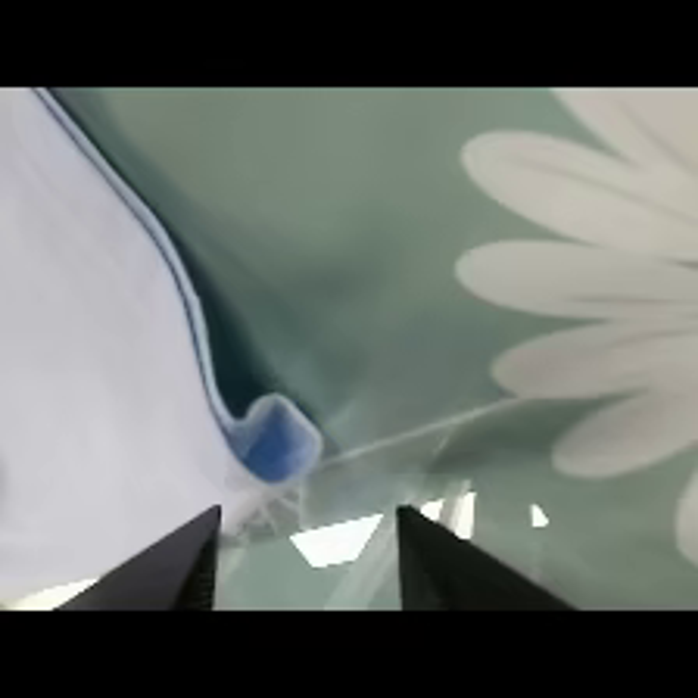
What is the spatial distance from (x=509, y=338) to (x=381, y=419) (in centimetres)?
4.1

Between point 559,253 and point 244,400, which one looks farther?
point 244,400

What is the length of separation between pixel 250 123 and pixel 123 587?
0.313 ft

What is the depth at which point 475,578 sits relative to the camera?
0.146 meters

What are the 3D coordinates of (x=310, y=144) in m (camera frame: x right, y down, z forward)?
(0.001, -0.048, 0.140)

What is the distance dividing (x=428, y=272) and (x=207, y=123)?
0.055m

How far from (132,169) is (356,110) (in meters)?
0.059

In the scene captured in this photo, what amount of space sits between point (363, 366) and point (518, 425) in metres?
0.037

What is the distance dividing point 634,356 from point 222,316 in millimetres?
93

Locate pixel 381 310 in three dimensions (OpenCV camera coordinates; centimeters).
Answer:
(1.7, -1.7, 15.5)

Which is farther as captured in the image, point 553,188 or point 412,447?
point 412,447

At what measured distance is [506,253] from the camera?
134 millimetres

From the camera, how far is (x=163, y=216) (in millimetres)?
168

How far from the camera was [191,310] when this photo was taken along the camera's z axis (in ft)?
0.596

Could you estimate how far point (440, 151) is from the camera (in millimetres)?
129

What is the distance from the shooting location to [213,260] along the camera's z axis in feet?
0.553

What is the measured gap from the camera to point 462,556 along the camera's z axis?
0.519 ft

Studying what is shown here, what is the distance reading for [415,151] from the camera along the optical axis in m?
0.131

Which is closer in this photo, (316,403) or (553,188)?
(553,188)

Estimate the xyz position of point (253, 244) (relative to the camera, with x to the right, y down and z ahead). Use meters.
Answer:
(-0.011, -0.032, 0.161)

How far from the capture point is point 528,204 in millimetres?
127
